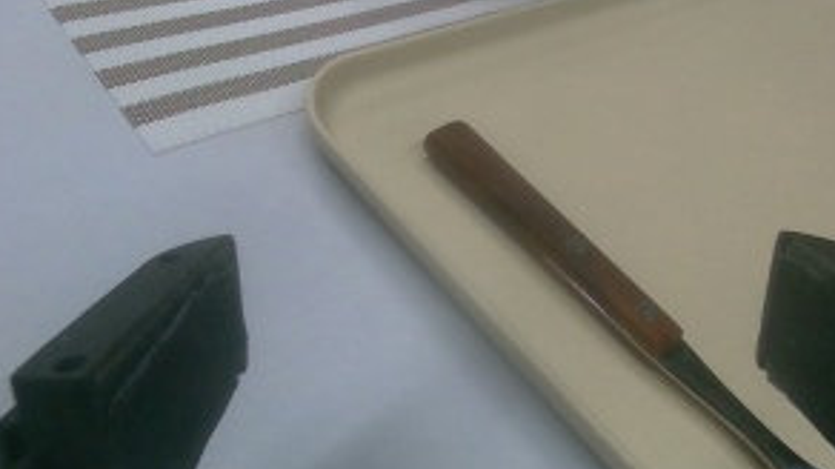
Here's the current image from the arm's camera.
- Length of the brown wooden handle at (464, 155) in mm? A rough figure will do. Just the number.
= 100
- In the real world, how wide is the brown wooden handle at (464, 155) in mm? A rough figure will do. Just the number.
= 14
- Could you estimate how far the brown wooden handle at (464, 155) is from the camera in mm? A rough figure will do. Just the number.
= 202
